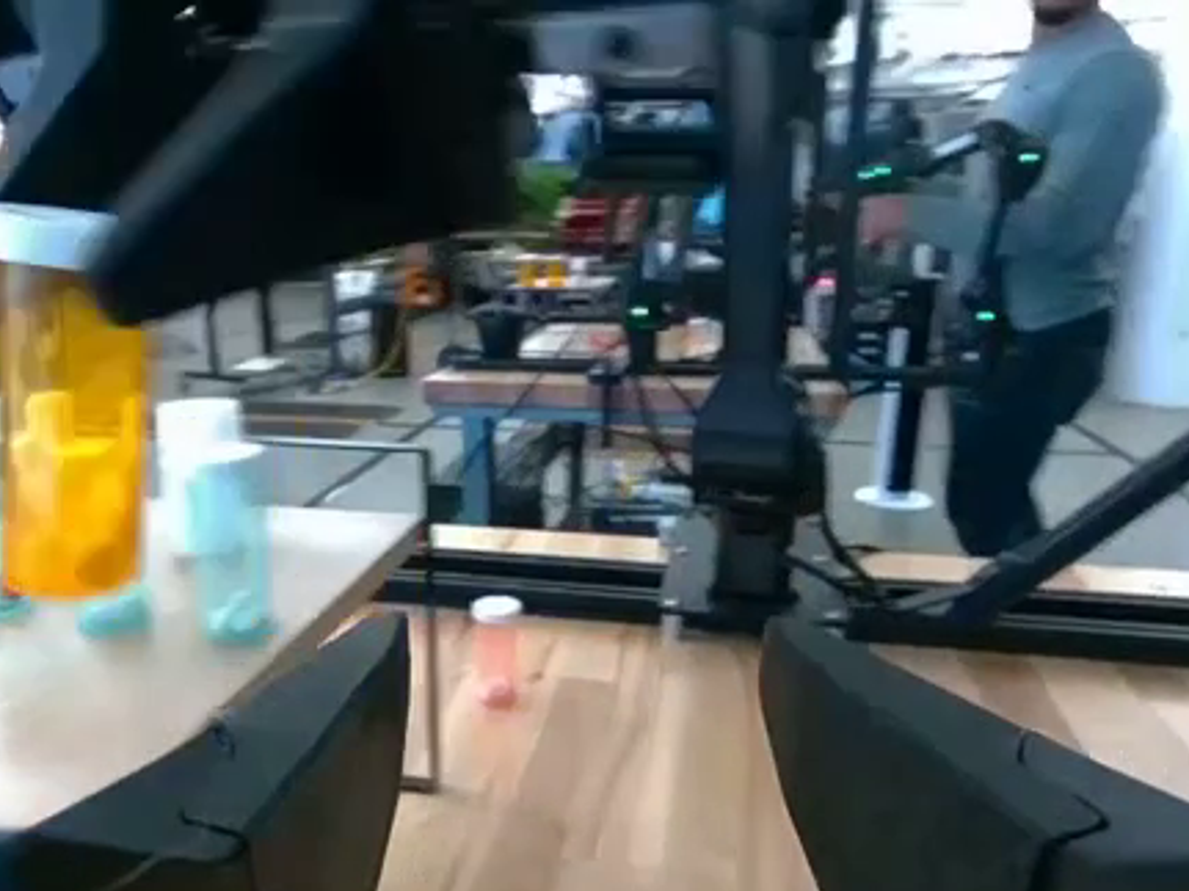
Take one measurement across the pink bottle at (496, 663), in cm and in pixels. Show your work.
Actual span ≈ 6.7 cm
Edges: (496, 597), (496, 707)
Span in the image = 707 − 597 = 110 px
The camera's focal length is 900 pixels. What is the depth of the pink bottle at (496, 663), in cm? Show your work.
Distance = focal length × actual span / span in the image = 900 × 6.7 / 110 = 54.8 cm
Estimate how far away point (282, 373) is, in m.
5.133
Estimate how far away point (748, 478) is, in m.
0.600
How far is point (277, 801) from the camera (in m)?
0.062
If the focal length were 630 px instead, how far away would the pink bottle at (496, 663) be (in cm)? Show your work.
Distance = focal length × actual span / span in the image = 630 × 6.7 / 110 = 38.4 cm
